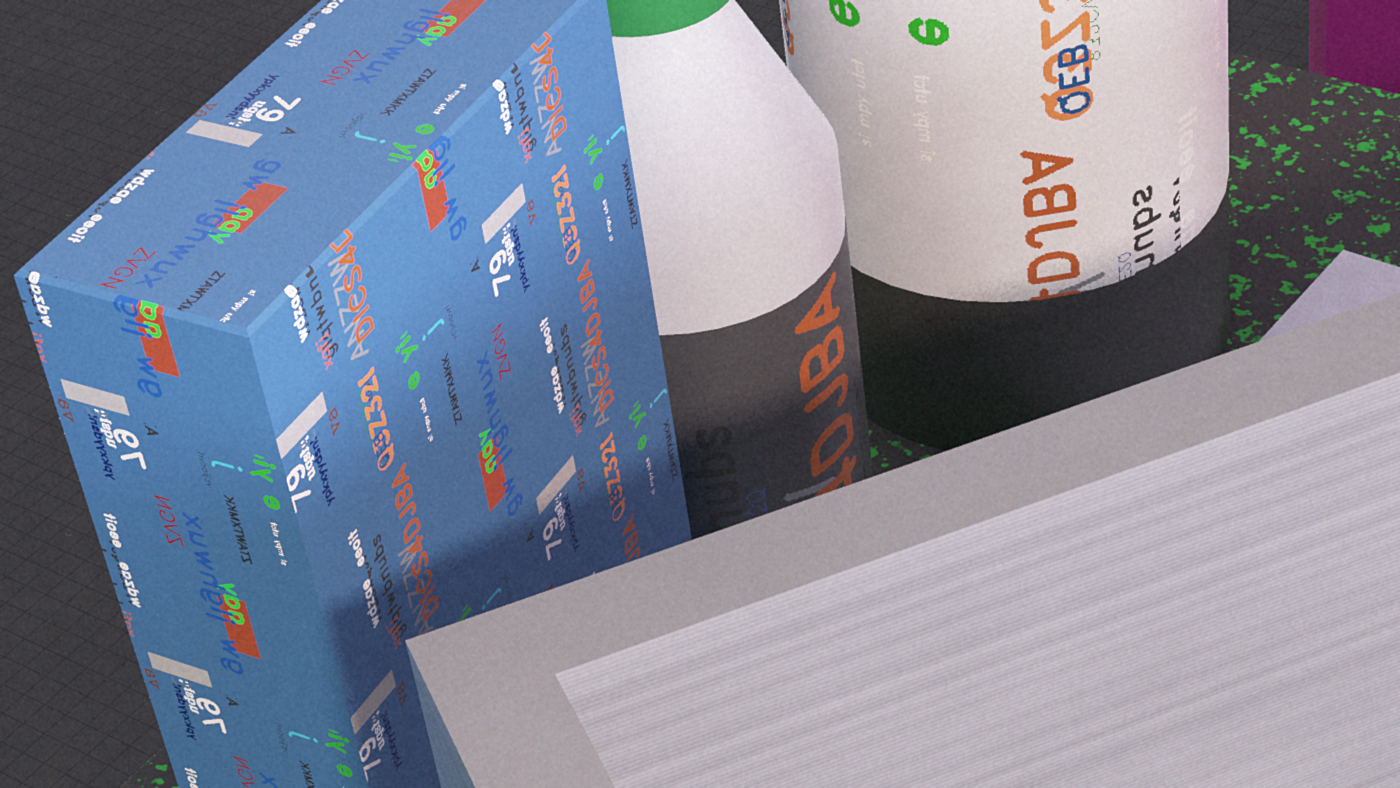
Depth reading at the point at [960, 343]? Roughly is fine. 595 mm
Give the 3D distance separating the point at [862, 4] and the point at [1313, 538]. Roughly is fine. 218 mm
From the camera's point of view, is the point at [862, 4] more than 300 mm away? yes
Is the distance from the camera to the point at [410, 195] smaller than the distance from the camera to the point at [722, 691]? no
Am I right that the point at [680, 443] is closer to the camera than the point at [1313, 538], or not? no
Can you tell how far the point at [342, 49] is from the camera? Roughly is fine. 422 mm
